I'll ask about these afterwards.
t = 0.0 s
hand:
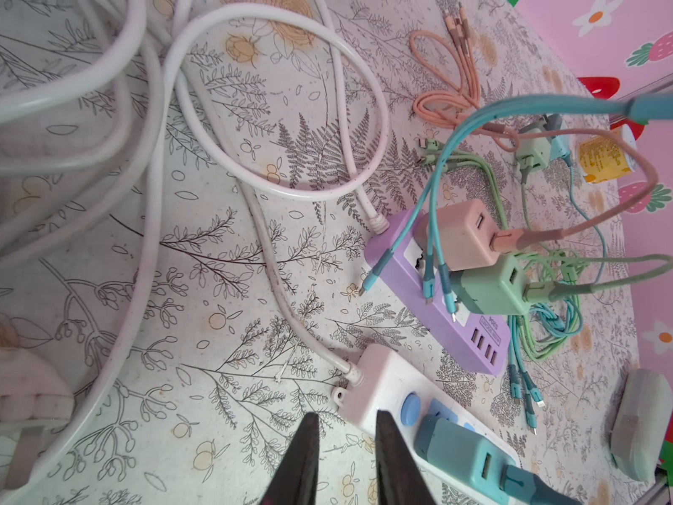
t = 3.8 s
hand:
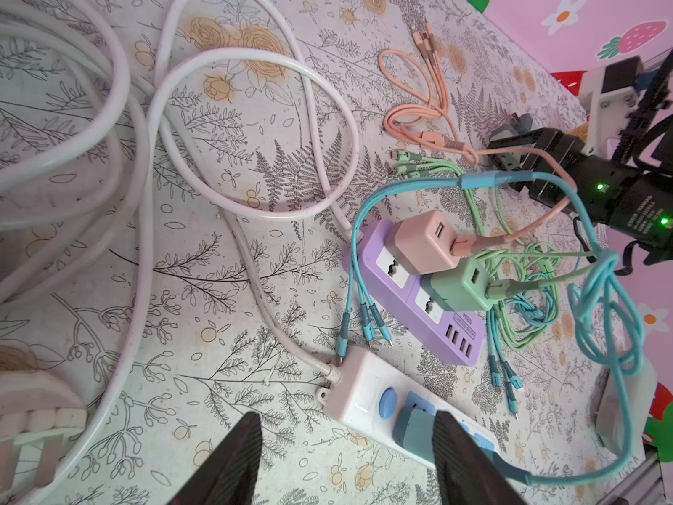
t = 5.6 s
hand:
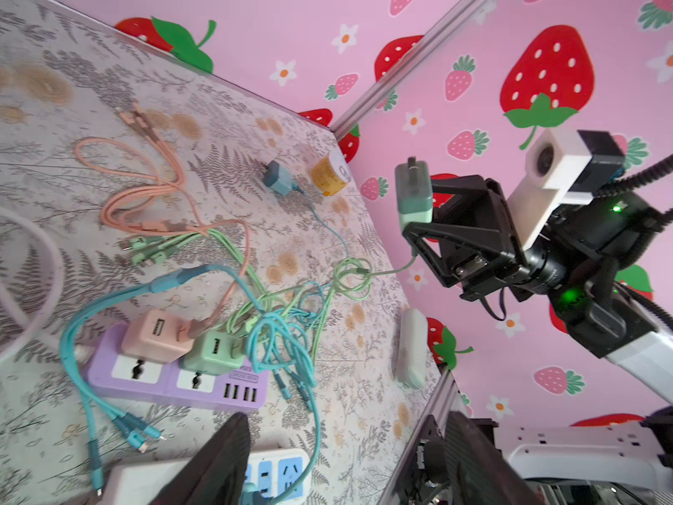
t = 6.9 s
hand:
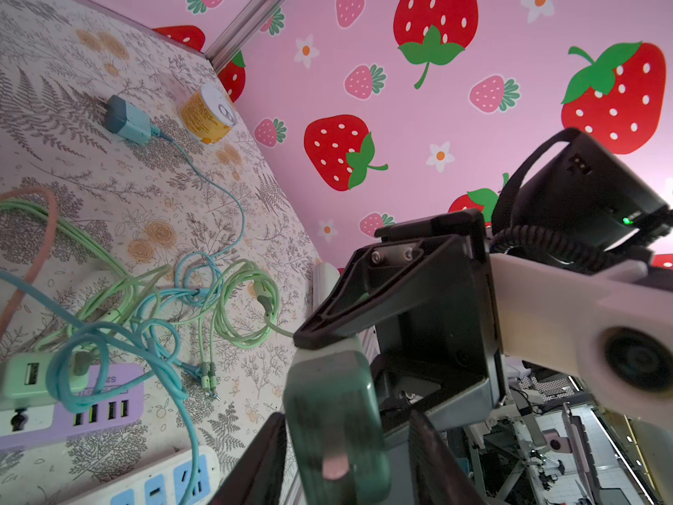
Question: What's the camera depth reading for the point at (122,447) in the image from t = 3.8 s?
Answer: 15.8 cm

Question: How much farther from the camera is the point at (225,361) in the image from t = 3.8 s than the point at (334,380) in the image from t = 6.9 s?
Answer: 11.0 cm

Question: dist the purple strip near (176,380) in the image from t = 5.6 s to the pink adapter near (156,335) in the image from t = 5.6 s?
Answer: 6.3 cm

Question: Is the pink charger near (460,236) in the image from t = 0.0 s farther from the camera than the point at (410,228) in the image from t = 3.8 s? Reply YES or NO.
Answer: NO

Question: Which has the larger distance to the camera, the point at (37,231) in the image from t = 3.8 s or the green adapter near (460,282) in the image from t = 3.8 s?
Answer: the green adapter near (460,282) in the image from t = 3.8 s

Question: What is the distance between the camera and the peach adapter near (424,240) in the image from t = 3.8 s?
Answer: 20.0 cm

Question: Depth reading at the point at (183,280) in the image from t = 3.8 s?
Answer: 18.7 cm

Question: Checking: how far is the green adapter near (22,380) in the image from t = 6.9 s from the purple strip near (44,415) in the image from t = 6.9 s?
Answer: 5.3 cm

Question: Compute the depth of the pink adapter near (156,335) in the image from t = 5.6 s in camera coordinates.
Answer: 22.1 cm

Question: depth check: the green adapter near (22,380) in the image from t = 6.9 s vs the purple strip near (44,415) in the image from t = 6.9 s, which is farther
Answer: the purple strip

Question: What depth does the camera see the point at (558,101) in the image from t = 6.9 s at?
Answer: 56.7 cm

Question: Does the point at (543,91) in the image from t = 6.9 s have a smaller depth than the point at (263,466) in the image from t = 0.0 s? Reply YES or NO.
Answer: NO

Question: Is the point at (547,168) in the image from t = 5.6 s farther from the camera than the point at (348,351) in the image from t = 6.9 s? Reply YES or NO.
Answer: YES

